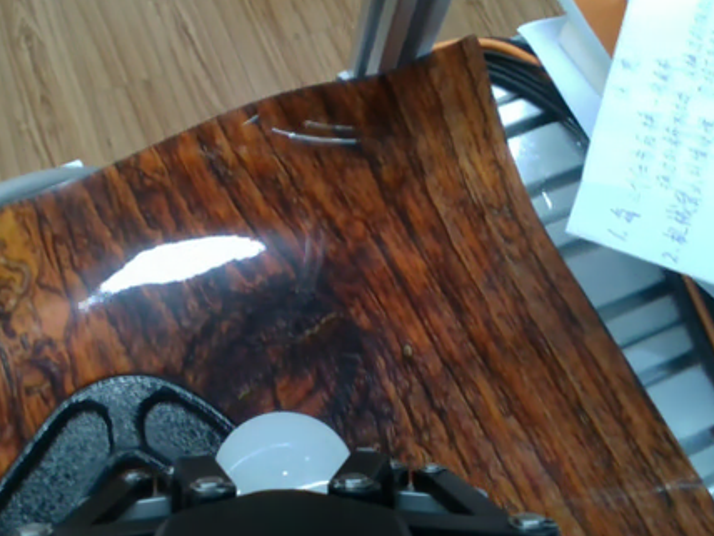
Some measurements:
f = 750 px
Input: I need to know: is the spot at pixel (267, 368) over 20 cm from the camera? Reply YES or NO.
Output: YES
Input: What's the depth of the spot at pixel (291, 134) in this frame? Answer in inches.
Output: 16.4 in
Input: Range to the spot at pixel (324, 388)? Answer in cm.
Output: 39.6 cm
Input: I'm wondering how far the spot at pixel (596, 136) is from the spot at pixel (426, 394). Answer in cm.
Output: 15.5 cm
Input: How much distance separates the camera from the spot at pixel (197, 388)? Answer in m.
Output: 0.386 m
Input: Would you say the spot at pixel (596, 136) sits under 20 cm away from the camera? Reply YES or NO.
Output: NO
